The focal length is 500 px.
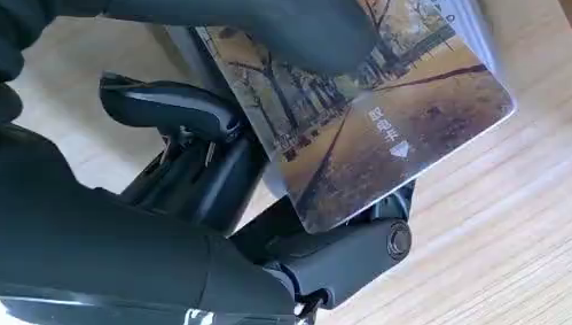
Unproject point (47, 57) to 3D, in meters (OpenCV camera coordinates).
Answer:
(-0.087, -0.039, 0.197)

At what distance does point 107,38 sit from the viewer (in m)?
0.194

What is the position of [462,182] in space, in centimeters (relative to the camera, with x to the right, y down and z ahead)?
(7.1, 0.8, 19.2)

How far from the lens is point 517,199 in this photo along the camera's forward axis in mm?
194

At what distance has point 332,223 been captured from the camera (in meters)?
0.120

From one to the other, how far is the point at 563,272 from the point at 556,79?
86 mm

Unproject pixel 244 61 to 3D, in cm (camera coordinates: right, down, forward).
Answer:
(-1.1, -2.8, 13.9)

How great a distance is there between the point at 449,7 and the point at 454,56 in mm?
67

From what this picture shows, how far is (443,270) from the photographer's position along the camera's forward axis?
20.4cm

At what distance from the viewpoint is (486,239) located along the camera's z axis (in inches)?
7.87

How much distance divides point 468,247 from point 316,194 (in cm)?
10.7

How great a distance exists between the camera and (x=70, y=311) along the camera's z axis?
7.5cm

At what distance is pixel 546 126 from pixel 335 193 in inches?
4.46

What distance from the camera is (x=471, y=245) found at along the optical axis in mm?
201

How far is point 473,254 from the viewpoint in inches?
7.95

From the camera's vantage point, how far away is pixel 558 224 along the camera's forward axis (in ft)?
0.648

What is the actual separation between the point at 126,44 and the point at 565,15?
169mm

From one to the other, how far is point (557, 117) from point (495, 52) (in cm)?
3.8
